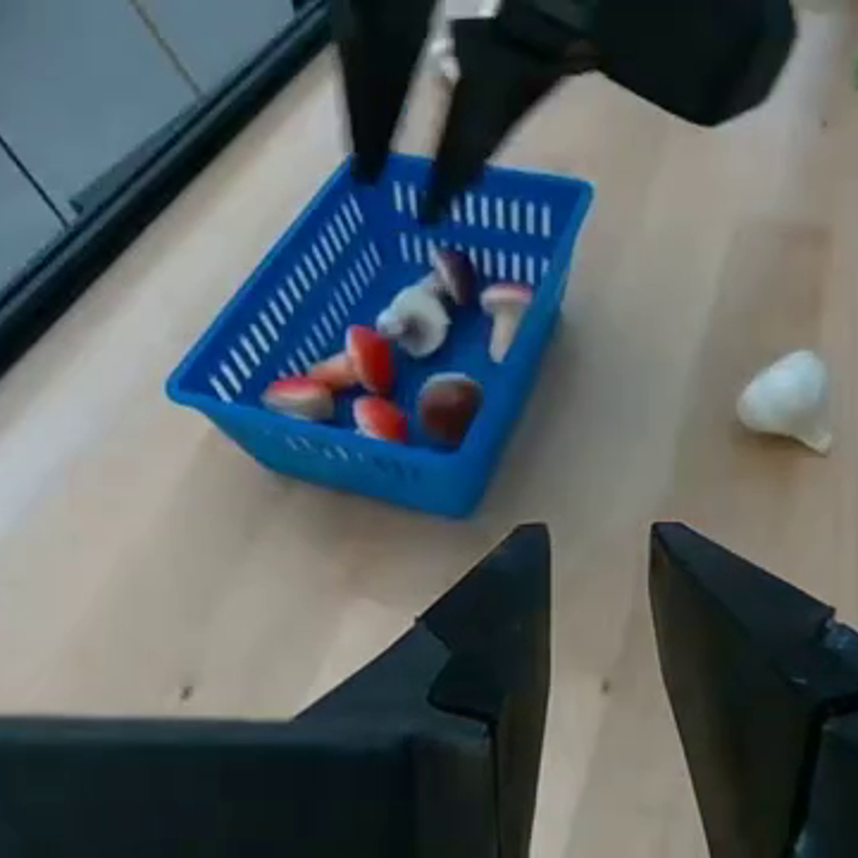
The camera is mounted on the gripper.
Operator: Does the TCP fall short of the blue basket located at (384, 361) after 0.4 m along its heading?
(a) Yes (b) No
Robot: b
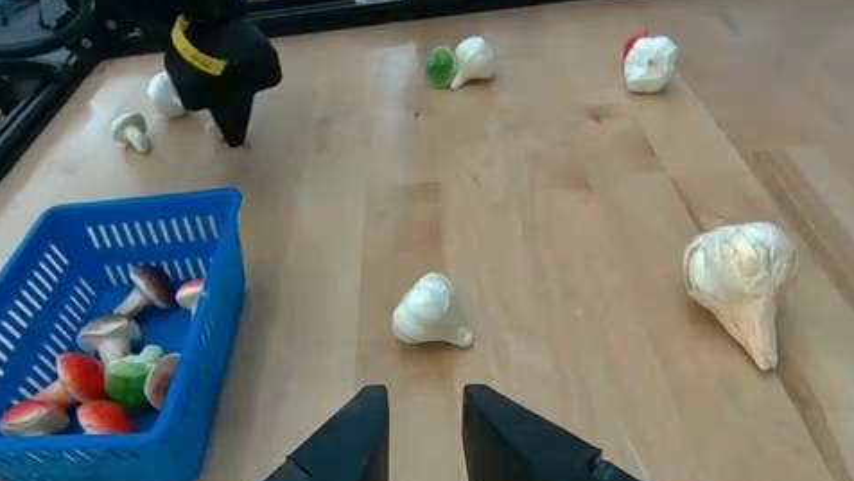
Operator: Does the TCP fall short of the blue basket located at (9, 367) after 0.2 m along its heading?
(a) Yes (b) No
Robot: b
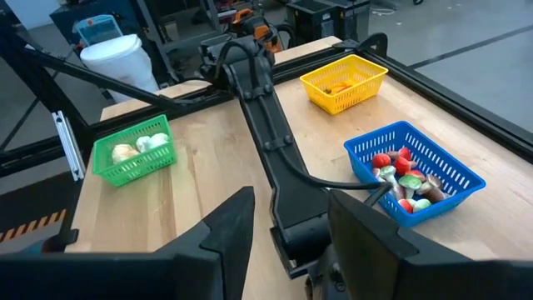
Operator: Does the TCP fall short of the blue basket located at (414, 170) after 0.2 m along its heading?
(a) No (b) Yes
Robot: b
